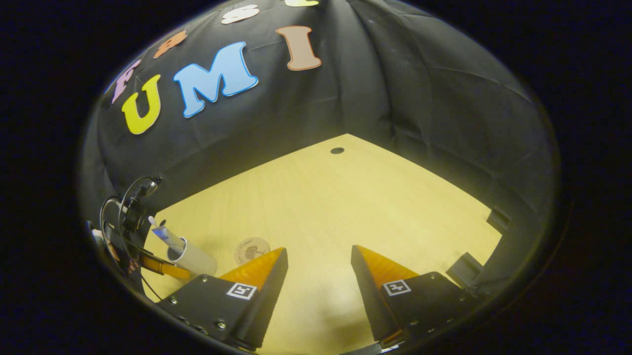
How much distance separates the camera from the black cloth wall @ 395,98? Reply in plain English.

Along the camera's viewing axis, the black cloth wall @ 395,98 is 56.0 cm out.

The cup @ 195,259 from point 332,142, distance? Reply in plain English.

Measured point to point, the cup @ 195,259 and point 332,142 are 70.2 cm apart.

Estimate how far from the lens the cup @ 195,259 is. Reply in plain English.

The distance between the lens and the cup @ 195,259 is 21.4 cm.

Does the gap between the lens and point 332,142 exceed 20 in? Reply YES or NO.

YES

